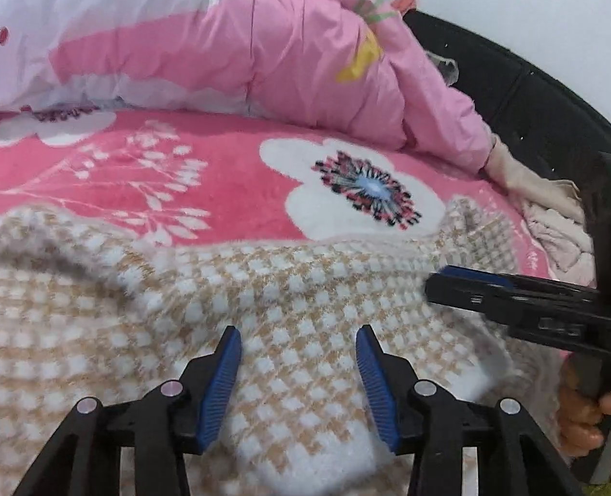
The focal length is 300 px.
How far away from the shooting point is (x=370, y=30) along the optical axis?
13.38 inches

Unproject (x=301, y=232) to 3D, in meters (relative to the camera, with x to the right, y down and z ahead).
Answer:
(-0.003, -0.012, 0.233)

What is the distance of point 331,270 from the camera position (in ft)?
0.467

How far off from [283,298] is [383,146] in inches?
15.56

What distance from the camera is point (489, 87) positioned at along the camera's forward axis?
2.647 ft

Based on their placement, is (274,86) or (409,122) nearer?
(274,86)

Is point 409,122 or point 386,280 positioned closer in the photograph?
point 386,280

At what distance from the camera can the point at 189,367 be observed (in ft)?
0.282

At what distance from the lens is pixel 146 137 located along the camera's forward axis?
26.0 cm

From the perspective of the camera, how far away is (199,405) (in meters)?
0.070

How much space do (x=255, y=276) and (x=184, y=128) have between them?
0.829ft

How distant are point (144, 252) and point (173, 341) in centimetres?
3.8

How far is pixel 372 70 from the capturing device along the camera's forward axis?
0.350m

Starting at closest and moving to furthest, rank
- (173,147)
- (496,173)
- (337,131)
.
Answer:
(173,147) < (337,131) < (496,173)

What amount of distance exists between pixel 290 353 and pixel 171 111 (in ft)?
1.092

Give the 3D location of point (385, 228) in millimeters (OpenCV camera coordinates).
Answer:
(77, -19, 278)

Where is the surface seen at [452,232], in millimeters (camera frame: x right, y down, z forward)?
(123, -14, 227)

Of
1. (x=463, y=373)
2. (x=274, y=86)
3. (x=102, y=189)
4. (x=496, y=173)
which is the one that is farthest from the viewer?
(x=496, y=173)

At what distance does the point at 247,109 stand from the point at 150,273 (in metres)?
0.318

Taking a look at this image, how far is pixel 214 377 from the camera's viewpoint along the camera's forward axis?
8.2cm

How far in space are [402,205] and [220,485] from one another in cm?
31.8

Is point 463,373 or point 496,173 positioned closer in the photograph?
point 463,373

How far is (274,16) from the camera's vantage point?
0.870 feet
